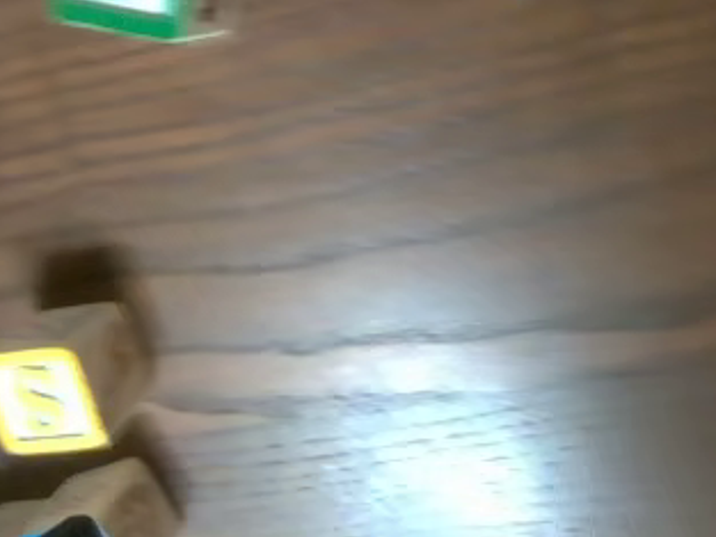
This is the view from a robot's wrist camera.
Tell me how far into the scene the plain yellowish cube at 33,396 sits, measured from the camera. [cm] about 19.7 centimeters
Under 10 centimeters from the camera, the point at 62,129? no
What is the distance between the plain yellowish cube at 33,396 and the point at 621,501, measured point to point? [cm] about 16.5 centimeters
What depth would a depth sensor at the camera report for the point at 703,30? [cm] about 16.3 centimeters
